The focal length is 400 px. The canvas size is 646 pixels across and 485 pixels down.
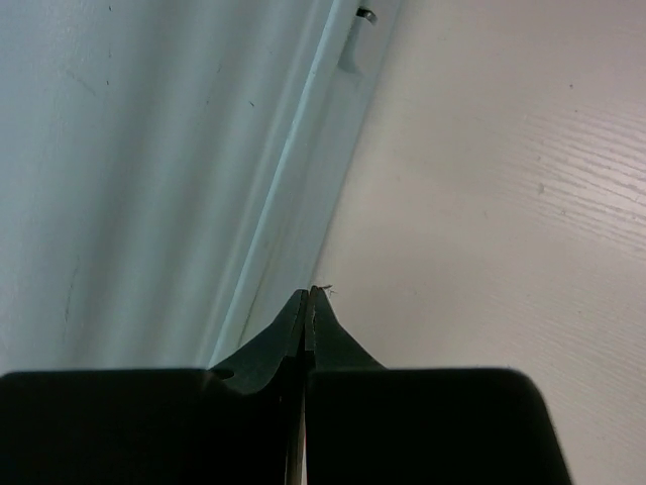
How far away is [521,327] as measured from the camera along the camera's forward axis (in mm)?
271

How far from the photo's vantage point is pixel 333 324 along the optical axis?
106 mm

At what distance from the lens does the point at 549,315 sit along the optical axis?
0.264 meters

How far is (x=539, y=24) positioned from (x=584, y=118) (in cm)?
7.0

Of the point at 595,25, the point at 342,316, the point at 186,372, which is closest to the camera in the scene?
the point at 186,372

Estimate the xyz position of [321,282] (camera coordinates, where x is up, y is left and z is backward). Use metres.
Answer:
(-0.031, 0.003, -0.335)

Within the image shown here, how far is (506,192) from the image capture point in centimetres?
27.3

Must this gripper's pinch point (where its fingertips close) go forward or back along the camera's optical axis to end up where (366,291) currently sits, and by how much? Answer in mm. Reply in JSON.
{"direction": "forward", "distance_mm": 169}

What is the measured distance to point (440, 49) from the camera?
28.8 centimetres

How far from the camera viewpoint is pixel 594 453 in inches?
10.05

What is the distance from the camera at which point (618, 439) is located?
0.250 m

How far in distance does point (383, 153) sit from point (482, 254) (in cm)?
10.6

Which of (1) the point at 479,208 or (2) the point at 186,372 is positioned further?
(1) the point at 479,208

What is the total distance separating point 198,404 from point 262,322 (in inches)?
9.26

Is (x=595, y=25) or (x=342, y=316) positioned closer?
(x=595, y=25)

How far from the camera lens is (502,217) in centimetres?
27.5

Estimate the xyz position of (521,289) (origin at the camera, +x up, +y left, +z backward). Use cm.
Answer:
(-3.0, -13.4, -27.1)

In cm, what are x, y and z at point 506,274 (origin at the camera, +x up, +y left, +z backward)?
(-2.0, -12.5, -27.4)

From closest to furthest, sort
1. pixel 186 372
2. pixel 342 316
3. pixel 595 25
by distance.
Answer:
pixel 186 372, pixel 595 25, pixel 342 316

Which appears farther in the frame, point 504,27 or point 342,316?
point 342,316

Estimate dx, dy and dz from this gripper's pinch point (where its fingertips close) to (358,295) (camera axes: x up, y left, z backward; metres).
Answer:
(-0.021, -0.032, -0.172)

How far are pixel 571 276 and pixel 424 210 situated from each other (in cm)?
10.6

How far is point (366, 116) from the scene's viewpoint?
1.023 feet

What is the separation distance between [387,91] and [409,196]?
8.3cm

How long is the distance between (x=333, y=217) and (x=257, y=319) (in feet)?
0.371

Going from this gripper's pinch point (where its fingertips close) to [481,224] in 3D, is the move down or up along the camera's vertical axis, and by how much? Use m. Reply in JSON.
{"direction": "up", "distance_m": 0.034}

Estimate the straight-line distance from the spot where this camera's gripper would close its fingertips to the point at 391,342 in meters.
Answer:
0.180
